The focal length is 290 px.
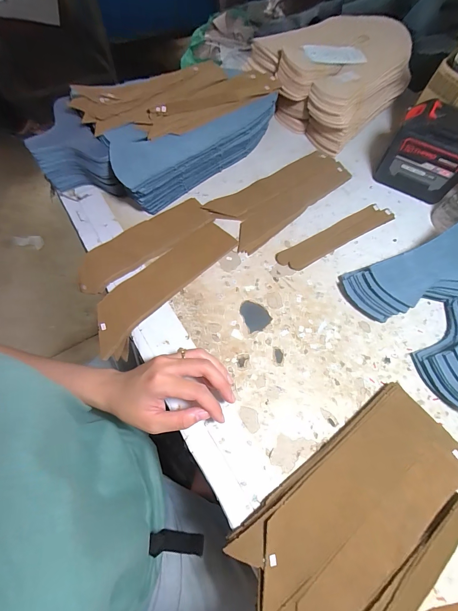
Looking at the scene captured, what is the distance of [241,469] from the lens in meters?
0.296

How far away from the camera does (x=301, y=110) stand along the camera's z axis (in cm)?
50.0

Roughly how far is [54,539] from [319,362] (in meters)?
0.287

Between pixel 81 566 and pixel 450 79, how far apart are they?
0.681m

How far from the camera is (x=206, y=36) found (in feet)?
3.341

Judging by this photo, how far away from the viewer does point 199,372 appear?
0.288 metres

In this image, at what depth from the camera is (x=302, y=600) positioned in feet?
0.786

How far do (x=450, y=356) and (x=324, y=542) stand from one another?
0.776 feet

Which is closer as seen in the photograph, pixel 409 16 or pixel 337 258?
pixel 337 258

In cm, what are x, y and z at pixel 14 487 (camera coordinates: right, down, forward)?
(-12.6, 10.7, 16.9)

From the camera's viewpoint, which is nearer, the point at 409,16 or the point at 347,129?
the point at 347,129

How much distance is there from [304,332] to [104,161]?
1.165 ft

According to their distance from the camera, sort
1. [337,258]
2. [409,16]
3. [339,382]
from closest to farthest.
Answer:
1. [339,382]
2. [337,258]
3. [409,16]

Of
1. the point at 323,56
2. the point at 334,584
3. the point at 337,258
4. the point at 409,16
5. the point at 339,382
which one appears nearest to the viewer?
the point at 334,584

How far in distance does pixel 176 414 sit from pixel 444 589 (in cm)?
28.9

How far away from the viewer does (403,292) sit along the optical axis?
0.350 metres

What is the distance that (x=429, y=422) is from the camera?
301 mm

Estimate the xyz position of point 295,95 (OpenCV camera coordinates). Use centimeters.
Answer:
(11.1, -34.7, 47.5)

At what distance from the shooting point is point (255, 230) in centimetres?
42.7

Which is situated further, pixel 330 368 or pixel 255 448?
pixel 330 368

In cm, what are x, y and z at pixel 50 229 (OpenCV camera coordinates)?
(-94.1, -40.2, 151.7)

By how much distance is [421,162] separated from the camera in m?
0.427

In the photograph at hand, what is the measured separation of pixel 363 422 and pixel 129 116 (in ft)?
1.647
